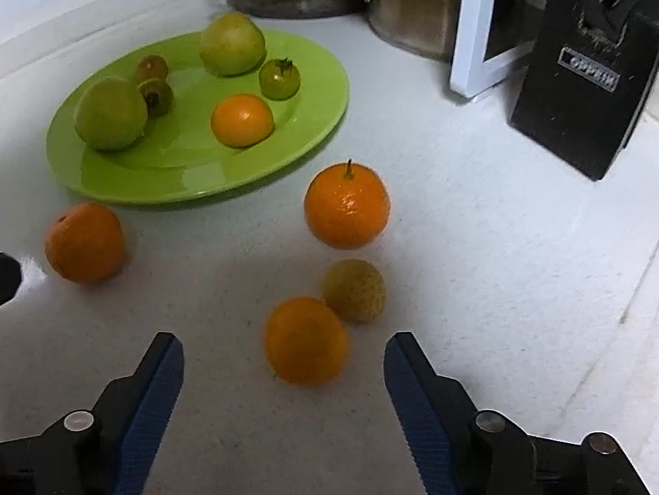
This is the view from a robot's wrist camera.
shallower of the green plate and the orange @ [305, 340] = orange
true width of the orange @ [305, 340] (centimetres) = 3
